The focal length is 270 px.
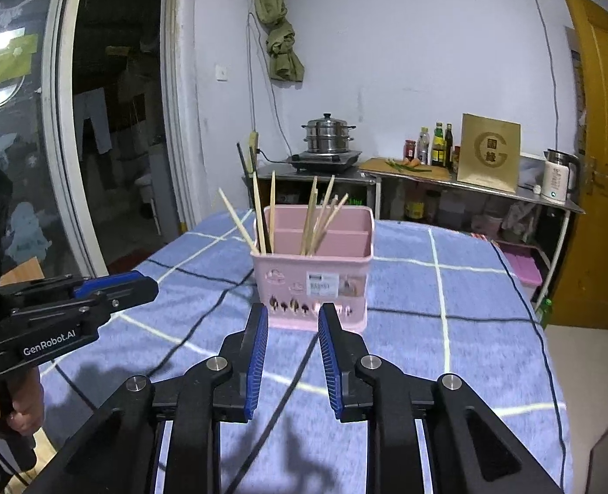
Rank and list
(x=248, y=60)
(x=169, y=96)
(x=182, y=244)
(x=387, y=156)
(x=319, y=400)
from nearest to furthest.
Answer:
(x=319, y=400) < (x=182, y=244) < (x=169, y=96) < (x=248, y=60) < (x=387, y=156)

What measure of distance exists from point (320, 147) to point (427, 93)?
73.9 cm

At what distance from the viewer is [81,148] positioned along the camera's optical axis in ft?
5.805

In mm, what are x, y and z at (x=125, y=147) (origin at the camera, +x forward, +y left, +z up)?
(2595, 2184, 1229)

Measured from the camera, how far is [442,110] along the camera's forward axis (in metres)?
1.256

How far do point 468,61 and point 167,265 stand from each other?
5.725 ft

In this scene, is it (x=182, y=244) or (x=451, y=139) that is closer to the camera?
(x=182, y=244)

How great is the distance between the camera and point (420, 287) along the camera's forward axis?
1.347 feet

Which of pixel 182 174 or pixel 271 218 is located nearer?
pixel 271 218

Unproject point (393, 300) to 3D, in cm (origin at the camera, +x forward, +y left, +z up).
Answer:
(38.8, -13.7, -8.2)

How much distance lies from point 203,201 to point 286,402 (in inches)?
48.14

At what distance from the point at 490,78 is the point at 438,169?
27.74 inches

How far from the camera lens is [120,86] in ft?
6.843

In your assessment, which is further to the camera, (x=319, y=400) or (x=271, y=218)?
(x=271, y=218)

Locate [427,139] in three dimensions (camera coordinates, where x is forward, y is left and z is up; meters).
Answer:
(1.353, -0.724, 0.619)

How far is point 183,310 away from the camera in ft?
1.245

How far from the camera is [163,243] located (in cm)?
221.8

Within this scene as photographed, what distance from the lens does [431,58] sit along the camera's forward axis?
114.1cm

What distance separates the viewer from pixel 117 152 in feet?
8.510

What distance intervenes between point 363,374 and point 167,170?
1.950 m

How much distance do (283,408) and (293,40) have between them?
1.865 m

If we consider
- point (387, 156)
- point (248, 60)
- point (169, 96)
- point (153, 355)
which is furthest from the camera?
point (387, 156)

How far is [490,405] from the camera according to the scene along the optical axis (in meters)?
0.199
